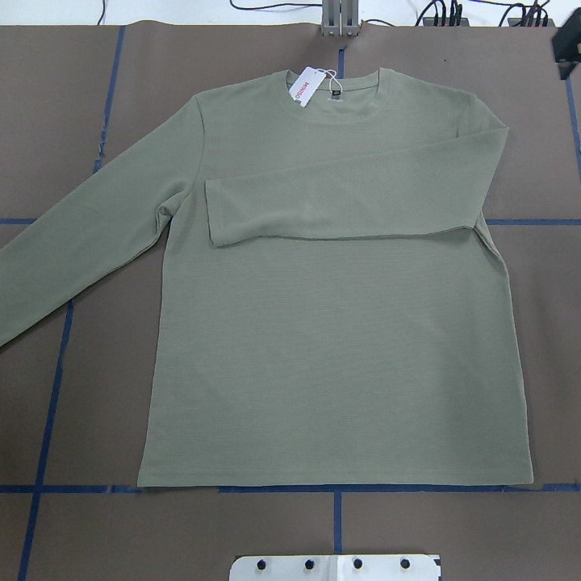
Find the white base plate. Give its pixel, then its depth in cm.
(287, 567), 70.9 cm
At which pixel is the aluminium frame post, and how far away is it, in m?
(340, 18), 0.990 m
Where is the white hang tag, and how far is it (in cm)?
(308, 82), 98.4 cm
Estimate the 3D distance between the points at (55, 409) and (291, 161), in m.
0.514
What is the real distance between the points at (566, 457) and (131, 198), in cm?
76.1
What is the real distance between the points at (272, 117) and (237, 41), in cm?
18.1
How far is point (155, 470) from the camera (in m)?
0.753
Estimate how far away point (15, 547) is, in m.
0.728
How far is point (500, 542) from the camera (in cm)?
73.4
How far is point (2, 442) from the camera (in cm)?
77.1
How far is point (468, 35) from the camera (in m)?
1.037
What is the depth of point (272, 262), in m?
0.868
